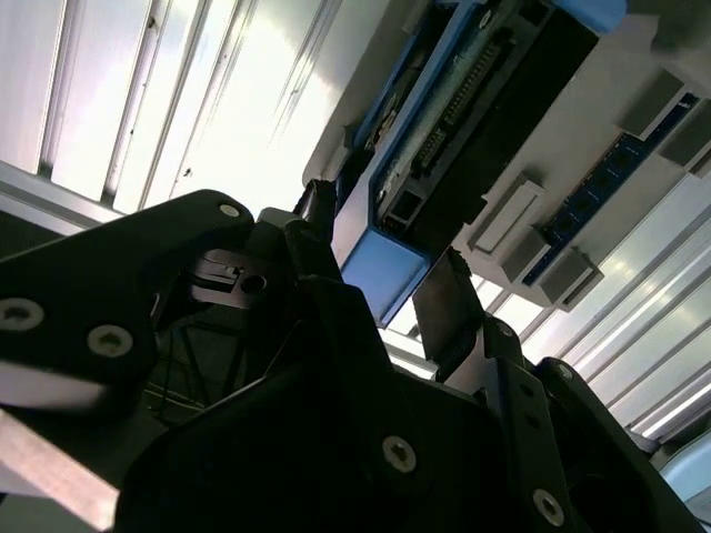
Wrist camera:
Pixel (584,113) is at a depth of 25.4 cm.
The camera's distance to pixel (220,491) comes out to 5.7 cm.
In this image, the depth of pixel (663,221) is roughly 29.8 cm.
Between pixel (574,107) and pixel (422,190), the one that lies farther from the camera is pixel (574,107).
